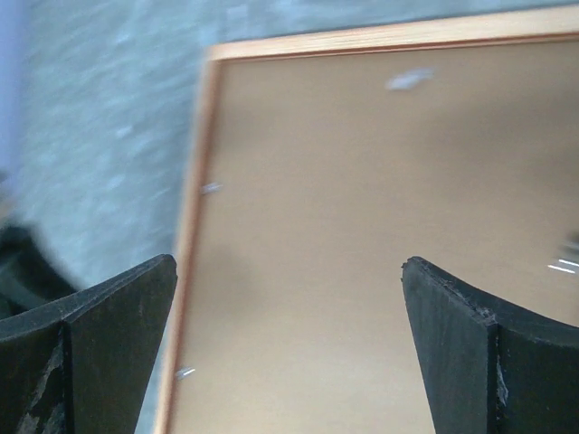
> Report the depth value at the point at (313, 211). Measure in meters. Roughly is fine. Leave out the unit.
0.31
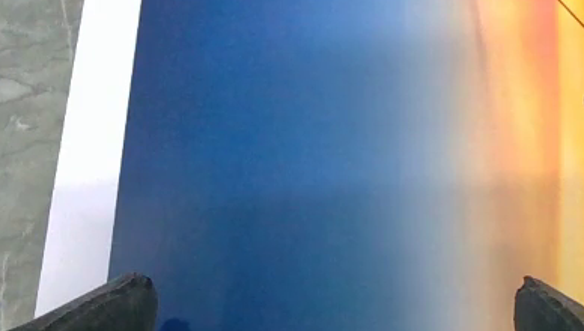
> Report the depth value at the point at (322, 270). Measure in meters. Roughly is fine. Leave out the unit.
0.17
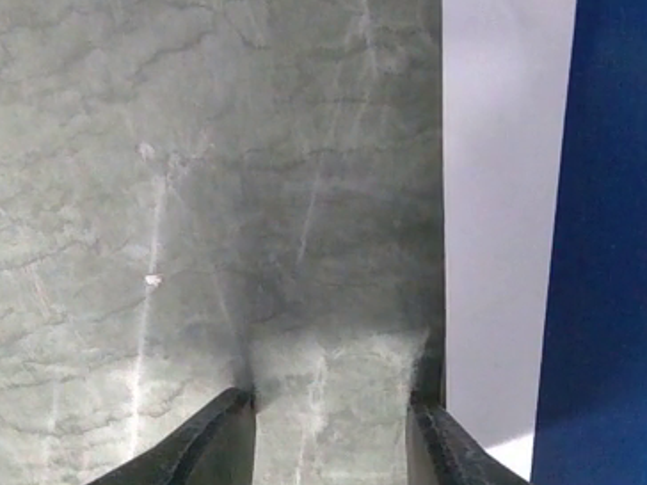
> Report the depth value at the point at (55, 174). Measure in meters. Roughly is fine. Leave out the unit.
0.13
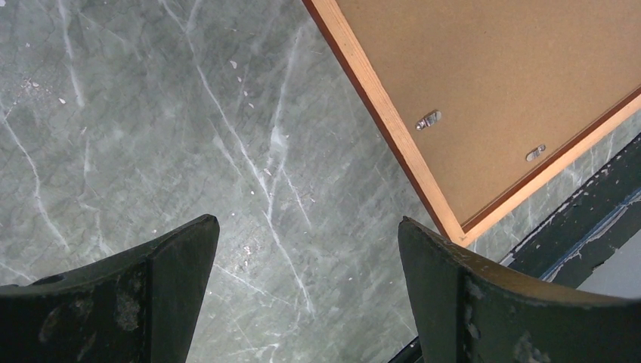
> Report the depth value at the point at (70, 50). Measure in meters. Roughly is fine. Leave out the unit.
0.20
